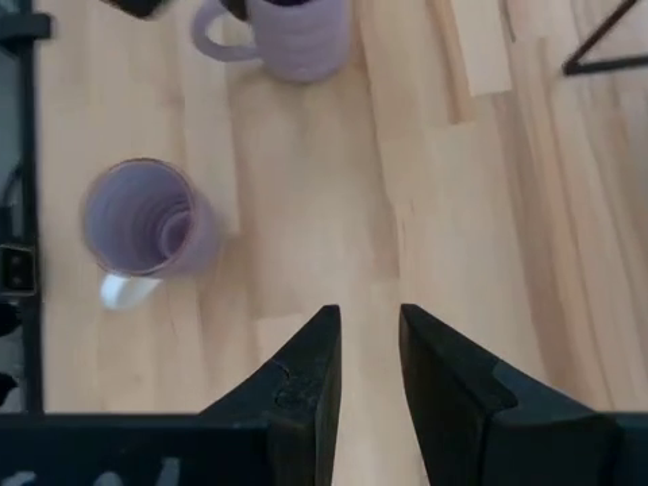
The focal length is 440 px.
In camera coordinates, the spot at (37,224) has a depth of 16.7 inches.
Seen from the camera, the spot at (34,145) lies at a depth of 17.3 inches.
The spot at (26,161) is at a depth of 17.1 inches.
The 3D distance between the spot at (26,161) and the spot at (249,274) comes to 9.9 inches.
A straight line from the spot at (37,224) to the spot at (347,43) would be 13.5 inches long.
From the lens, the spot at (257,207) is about 16.2 inches away.
